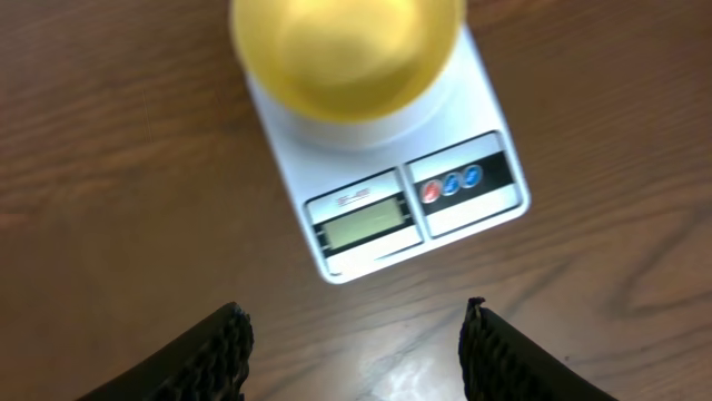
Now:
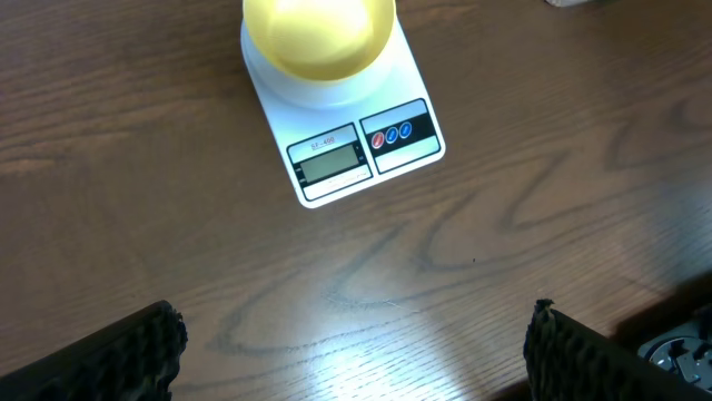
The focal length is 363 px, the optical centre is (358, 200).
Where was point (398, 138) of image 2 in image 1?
[461, 188]
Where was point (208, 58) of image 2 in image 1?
[208, 81]
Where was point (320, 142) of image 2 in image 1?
[351, 194]
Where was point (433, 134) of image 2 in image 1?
[511, 181]
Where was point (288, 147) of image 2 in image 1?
[307, 202]
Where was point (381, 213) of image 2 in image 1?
[434, 288]
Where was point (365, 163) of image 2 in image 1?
[412, 223]
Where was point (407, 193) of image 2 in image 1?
[472, 261]
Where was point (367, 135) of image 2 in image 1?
[416, 184]
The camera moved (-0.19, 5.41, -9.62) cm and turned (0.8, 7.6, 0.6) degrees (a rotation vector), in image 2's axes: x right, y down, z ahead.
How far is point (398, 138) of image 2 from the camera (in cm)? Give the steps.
Same point in image 1: (461, 188)
Lens distortion: small
Without the rotation = (461, 188) rotated by (-0.8, -7.6, -0.6) degrees = (410, 193)
Shift in y = 193 - 138 = 55 px
Pixels from centre = 193 - 200 = -7 px
Depth = (focal length * move down - pixels from centre * move ahead) / shift = (363 * 5.41 - (-7) * (-9.62)) / 55 = (1963.83 - 67.34) / 55 = 1896.49 / 55 = 34.5 cm
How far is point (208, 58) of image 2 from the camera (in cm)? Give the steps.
Same point in image 1: (208, 81)
Lens distortion: small
Without the rotation = (208, 81) rotated by (-0.8, -7.6, -0.6) degrees = (148, 81)
Shift in x = 148 - 208 = -60 px
Pixels from centre = 148 - 358 = -210 px
Depth = (focal length * move right - pixels from centre * move ahead) / shift = (363 * (-0.19) - (-210) * (-9.62)) / (-60) = (-68.97 - 2020.2) / (-60) = -2089.17 / (-60) = 34.8 cm
